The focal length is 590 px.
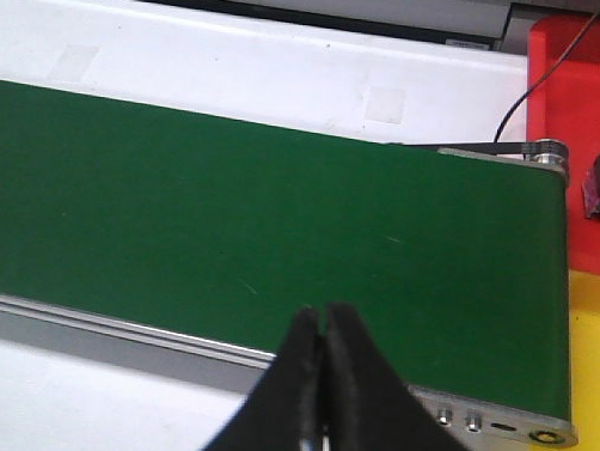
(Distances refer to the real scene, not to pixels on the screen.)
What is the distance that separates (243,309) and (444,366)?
0.104 metres

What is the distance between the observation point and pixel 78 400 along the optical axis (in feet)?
1.173

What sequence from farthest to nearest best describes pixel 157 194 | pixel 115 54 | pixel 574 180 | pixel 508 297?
1. pixel 115 54
2. pixel 574 180
3. pixel 157 194
4. pixel 508 297

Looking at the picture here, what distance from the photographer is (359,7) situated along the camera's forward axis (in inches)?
20.72

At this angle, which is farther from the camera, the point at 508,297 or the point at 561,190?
the point at 561,190

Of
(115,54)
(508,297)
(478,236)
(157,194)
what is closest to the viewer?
(508,297)

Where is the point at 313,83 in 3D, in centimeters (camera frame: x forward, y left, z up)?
(50.3, -1.2, 12.3)

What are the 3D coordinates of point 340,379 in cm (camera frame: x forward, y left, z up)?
(8.8, -0.6, -2.3)

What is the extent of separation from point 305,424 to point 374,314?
0.231 m

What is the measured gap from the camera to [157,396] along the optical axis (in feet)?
1.174

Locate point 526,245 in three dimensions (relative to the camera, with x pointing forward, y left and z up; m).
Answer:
(0.322, -0.125, -0.011)

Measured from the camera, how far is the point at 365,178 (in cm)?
35.2

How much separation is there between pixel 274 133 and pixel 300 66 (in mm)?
165

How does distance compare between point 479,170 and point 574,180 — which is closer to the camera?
point 479,170

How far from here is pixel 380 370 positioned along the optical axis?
0.291 feet

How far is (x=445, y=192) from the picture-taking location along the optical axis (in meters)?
0.344

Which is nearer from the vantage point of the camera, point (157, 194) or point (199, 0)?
point (157, 194)

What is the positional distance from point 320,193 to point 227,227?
0.058 m

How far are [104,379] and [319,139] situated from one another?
0.195m

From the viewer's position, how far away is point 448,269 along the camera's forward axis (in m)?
0.317

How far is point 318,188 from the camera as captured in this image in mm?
349

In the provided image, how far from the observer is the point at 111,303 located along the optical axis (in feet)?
1.026

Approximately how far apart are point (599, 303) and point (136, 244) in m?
0.283
